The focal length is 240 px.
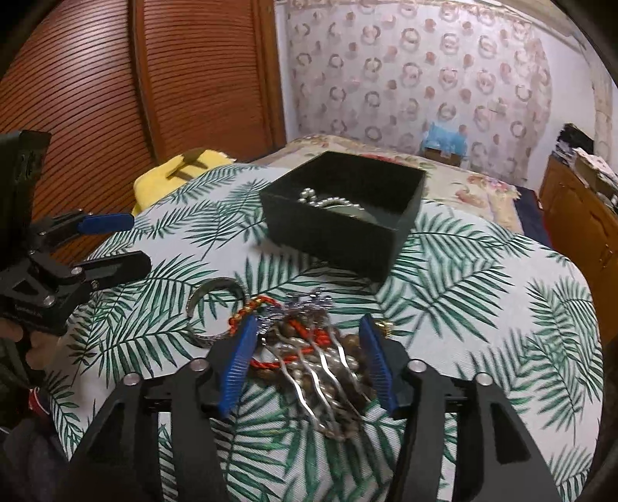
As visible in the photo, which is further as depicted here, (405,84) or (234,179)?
(405,84)

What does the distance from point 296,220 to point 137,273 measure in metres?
0.13

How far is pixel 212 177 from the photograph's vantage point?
40.4cm

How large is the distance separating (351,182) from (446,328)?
0.20 metres

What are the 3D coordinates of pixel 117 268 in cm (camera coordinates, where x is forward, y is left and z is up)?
(10.4, 10.8, -0.5)

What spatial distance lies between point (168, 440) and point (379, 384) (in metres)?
0.14

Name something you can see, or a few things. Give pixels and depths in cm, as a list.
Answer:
- black box (344, 216): 17.0 cm

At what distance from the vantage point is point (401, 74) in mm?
1359

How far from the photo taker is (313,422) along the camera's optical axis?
0.12 metres

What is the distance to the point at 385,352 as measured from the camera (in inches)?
3.40

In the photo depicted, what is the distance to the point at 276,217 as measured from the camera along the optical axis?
217 mm

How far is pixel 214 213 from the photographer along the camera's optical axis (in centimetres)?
30.1

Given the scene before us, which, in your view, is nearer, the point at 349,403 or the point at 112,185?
the point at 349,403

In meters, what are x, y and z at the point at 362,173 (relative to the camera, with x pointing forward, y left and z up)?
(0.267, -0.065, 0.103)

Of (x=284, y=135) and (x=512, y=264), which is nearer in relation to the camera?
(x=512, y=264)

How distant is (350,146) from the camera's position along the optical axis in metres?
1.27

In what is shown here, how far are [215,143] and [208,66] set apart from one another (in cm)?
39.2

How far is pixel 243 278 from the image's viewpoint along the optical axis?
8.27 inches
